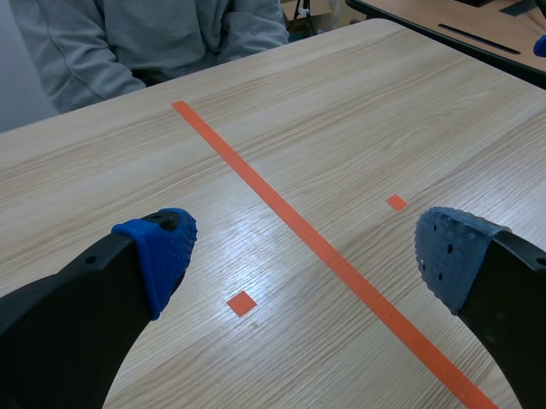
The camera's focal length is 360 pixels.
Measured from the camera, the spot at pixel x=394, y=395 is 27.4 centimeters away.
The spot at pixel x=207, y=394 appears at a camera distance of 27.2 centimeters.
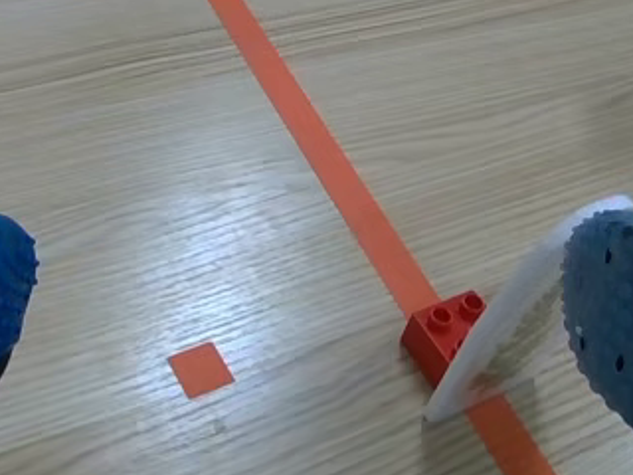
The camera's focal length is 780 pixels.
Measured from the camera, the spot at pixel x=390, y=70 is 43.6 centimeters away.
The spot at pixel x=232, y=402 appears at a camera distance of 29.8 centimeters.
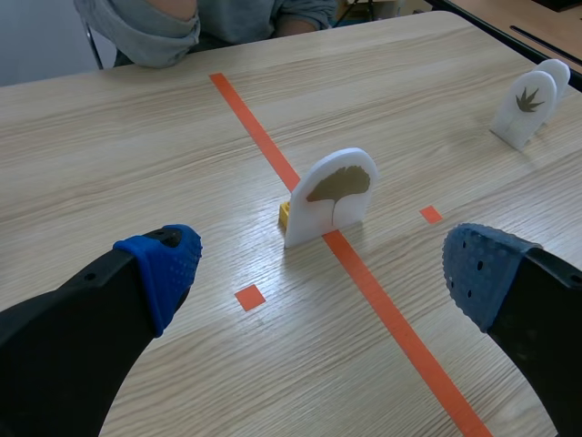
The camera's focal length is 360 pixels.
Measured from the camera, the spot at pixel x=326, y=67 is 54.2 centimeters away.
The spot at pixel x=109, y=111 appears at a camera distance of 43.1 centimeters.
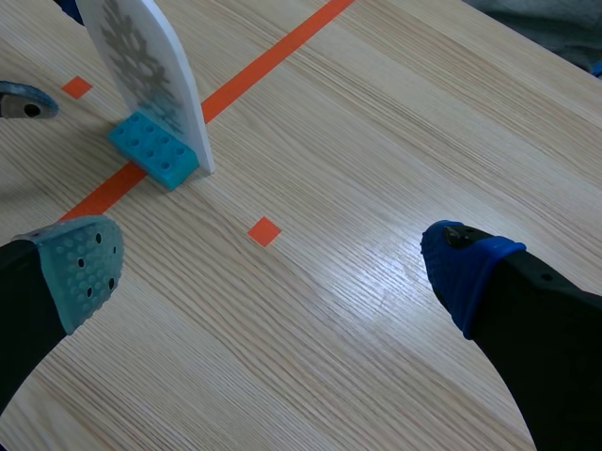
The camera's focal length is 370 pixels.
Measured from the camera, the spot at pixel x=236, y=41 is 37.4 centimeters away.
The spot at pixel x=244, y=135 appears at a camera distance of 33.0 centimeters.
